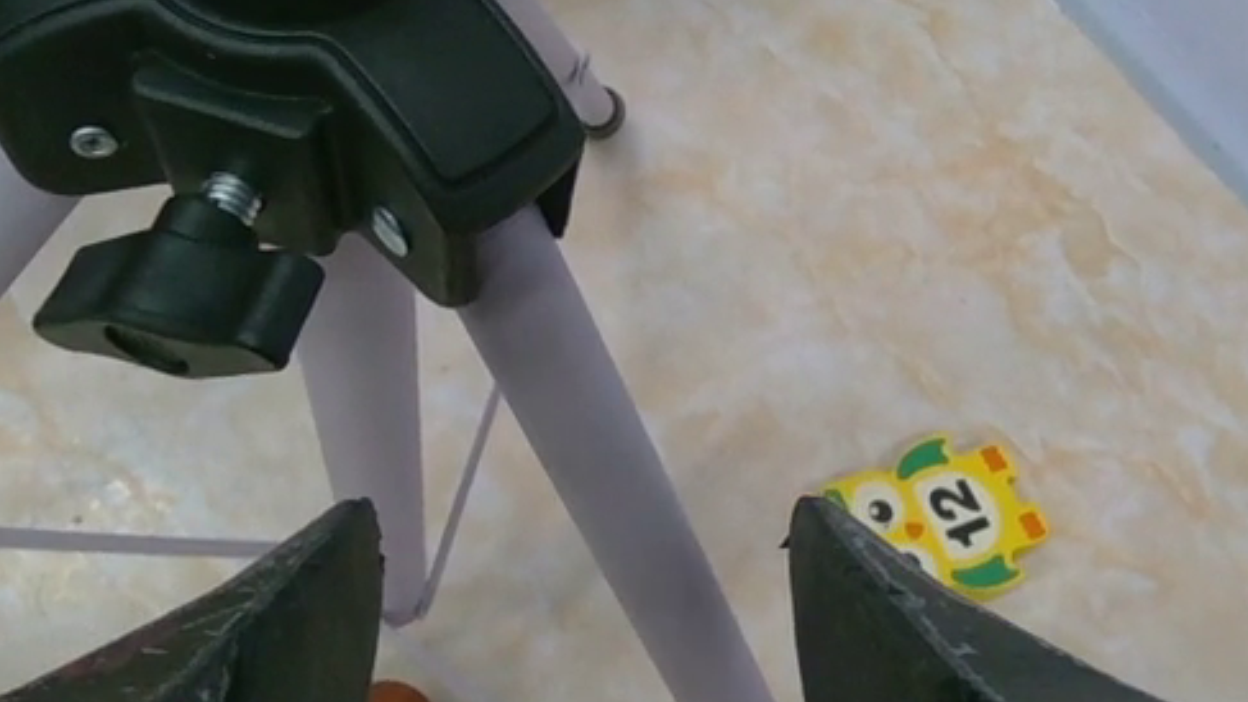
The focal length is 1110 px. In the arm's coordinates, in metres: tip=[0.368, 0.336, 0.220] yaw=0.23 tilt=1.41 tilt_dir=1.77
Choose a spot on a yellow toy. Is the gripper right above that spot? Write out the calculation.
Yellow toy: pixel (944, 508)
Where the gripper would land: (586, 529)
Error right in the picture ≈ 0.142 m
Error up in the picture ≈ 0.088 m
Picture right, in the arm's axes = (cos(yaw), sin(yaw)) = (cos(0.23), sin(0.23)) = (0.974, 0.228)
Picture up, in the arm's axes = (-sin(yaw), cos(yaw)) = (-0.228, 0.974)
Move = error right × picture right + error up × picture up = 0.142 × (0.974, 0.228) + 0.088 × (-0.228, 0.974) = (0.118, 0.118) m
Target = tip + move = (0.368, 0.336) + (0.118, 0.118) = (0.486, 0.454) m
Length of the move = √(0.118² + 0.118²) = 0.167 m
Lined up (within 0.02 m)? 0.167 ≥ 0.02, so no
